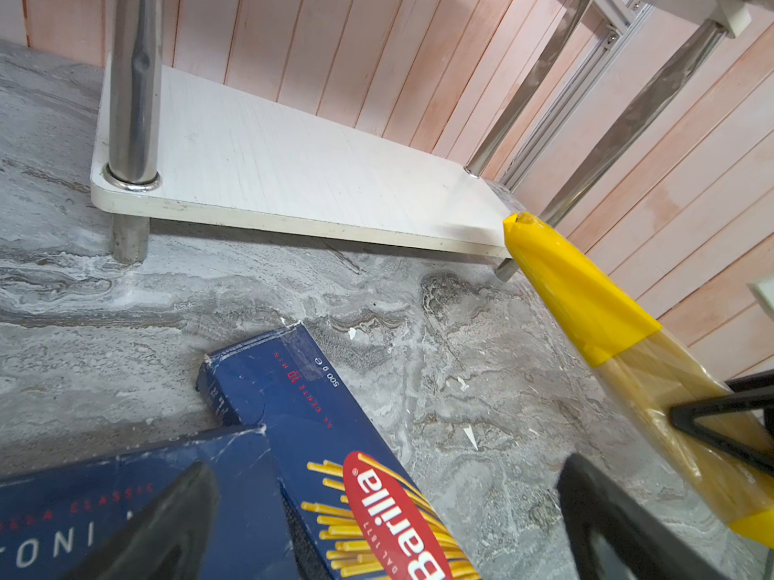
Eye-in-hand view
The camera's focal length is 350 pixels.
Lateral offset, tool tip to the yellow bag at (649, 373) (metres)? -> 0.221 metres right
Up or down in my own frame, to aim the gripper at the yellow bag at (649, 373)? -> Down
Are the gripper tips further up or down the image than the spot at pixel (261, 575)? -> Up
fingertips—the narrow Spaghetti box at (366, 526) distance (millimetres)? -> Roughly 112 millimetres
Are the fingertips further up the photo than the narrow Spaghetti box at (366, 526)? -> Yes
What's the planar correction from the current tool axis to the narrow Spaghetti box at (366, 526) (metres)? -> 0.009 metres left; 0.101 metres down
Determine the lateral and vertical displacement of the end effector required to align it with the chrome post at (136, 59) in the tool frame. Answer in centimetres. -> 12.4 centimetres left; 10.0 centimetres up
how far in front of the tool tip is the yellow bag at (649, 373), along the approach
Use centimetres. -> Roughly 16.3 centimetres
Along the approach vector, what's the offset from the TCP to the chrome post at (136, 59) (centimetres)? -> Roughly 14.6 centimetres
